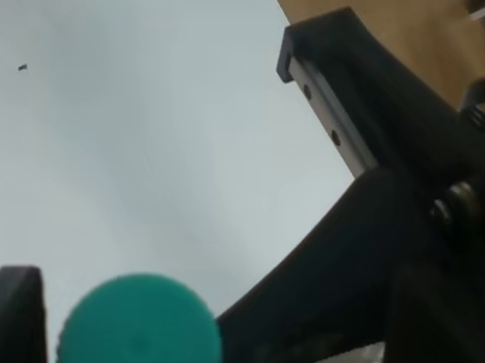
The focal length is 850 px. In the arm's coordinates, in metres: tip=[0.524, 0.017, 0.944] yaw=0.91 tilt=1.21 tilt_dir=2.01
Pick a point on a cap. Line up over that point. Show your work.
Cap: at (139, 352)
Going straight down, the gripper lands: left of the picture
Offset right in the picture ≈ -0.016 m (as if seen from straight overhead; perspective puts the point's pixel right of the landing spot)
Offset up in the picture ≈ -0.007 m
Picture right, in the arm's axes = (cos(yaw), sin(yaw)) = (cos(0.91), sin(0.91)) = (0.614, 0.790)
Picture up, in the arm's axes = (-sin(yaw), cos(yaw)) = (-0.790, 0.614)
Move = offset right * picture right + offset up * picture up = -0.016 * (0.614, 0.790) + (-0.007) * (-0.790, 0.614) = (-0.004, -0.017) m
Target = tip + move = (0.524, 0.017) + (-0.004, -0.017) = (0.520, 0.000) m
Length of the move = sqrt((-0.004)^2 + (-0.017)^2) = 0.017 m
Lined up before the move (within 0.02 m)? 0.017 < 0.02, so yes
